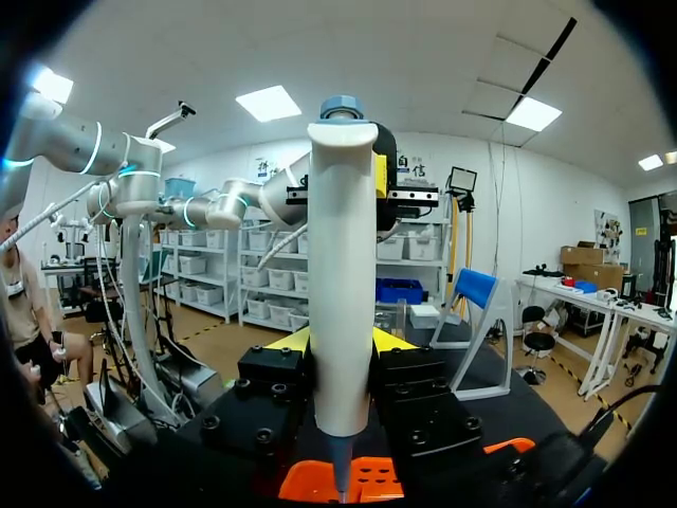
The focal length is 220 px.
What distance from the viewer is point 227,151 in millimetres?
3198

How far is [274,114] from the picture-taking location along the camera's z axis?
2.275 meters

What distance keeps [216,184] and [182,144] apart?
1009 mm

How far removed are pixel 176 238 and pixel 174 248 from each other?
16.7cm

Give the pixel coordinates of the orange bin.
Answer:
(359,477)

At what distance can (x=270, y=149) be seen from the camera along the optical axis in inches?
119.28

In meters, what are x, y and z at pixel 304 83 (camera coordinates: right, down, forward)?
(-0.384, -1.619, 1.750)

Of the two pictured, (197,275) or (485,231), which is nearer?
(485,231)

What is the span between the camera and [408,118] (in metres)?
2.294

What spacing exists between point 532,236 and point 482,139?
1.528 meters

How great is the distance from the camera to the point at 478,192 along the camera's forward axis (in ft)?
8.003

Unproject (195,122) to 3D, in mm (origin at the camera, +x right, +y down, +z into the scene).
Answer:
(-2008, -1695, 2186)

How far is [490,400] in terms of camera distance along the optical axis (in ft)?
1.027

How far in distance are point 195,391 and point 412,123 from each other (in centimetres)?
324.8

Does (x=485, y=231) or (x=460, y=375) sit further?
(x=485, y=231)

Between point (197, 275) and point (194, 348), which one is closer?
point (194, 348)

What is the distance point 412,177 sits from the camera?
8.600 feet

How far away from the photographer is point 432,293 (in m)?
2.565

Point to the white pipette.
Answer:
(342,285)
